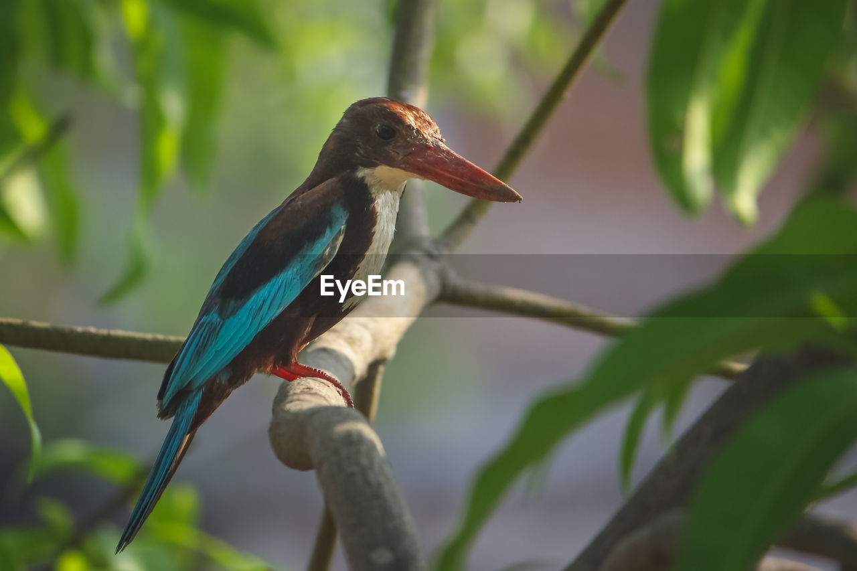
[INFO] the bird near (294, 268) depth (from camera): 21.5 inches
